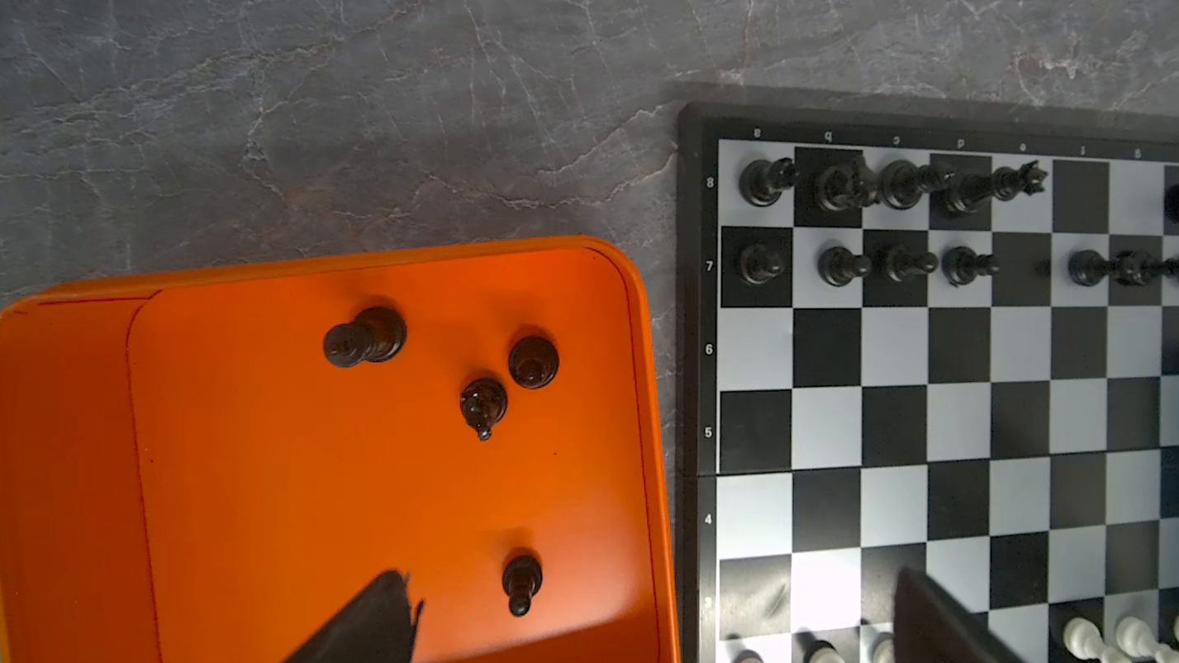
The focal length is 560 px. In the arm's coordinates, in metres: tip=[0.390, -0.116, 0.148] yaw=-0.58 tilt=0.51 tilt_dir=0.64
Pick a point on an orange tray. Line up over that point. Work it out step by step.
Orange tray: at (64, 462)
Where the gripper would land: (586, 415)
Gap right in the picture ≈ -0.162 m
Gap up in the picture ≈ -0.001 m
Picture right, in the arm's axes = (cos(yaw), sin(yaw)) = (cos(-0.58), sin(-0.58)) = (0.836, -0.548)
Picture up, in the arm's axes = (-sin(yaw), cos(yaw)) = (0.548, 0.836)
Move = gap right × picture right + gap up × picture up = -0.162 × (0.836, -0.548) + (-0.001) × (0.548, 0.836) = (-0.136, 0.088) m
Goal = tip + move = (0.390, -0.116) + (-0.136, 0.088) = (0.254, -0.028) m
Length of the move = √((-0.136)² + 0.088²) = 0.162 m
Lined up to begin with (within 0.02 m)? 0.162 ≥ 0.02, so no
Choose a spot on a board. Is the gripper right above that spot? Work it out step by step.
Board: at (958, 410)
Where the gripper would land: (586, 415)
Gap right in the picture ≈ 0.164 m
Gap up in the picture ≈ -0.002 m
Picture right, in the arm's axes = (cos(yaw), sin(yaw)) = (cos(-0.58), sin(-0.58)) = (0.836, -0.548)
Picture up, in the arm's axes = (-sin(yaw), cos(yaw)) = (0.548, 0.836)
Move = gap right × picture right + gap up × picture up = 0.164 × (0.836, -0.548) + (-0.002) × (0.548, 0.836) = (0.136, -0.092) m
Goal = tip + move = (0.390, -0.116) + (0.136, -0.092) = (0.526, -0.208) m
Length of the move = √(0.136² + (-0.092)²) = 0.164 m
Lined up (within 0.02 m)? 0.164 ≥ 0.02, so no
